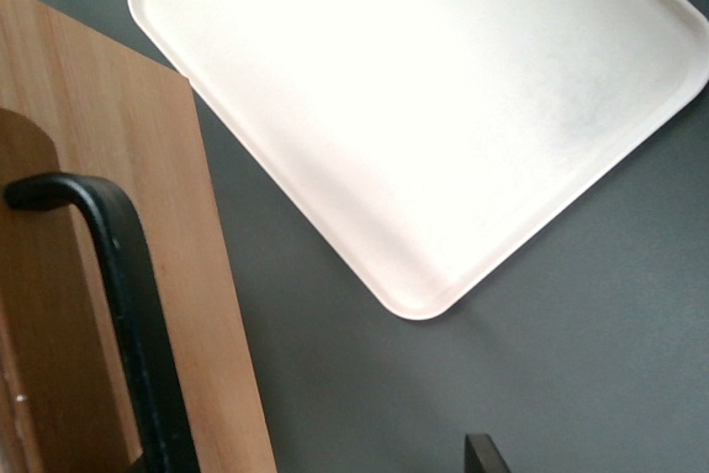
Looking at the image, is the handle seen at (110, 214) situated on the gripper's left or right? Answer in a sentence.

From the hand's current position, the handle seen at (110, 214) is to the left.

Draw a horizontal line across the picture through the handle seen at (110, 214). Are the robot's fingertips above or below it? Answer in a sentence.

The robot's fingertips appear below the handle seen at (110, 214) in the picture.

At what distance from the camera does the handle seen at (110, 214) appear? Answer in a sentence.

The estimated depth of the handle seen at (110, 214) from the camera is 12.1 centimetres.

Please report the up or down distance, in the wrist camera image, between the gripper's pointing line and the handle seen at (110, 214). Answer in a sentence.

In the tool frame, the up-or-down offset from the tool line to the handle seen at (110, 214) is 7.4 centimetres up.

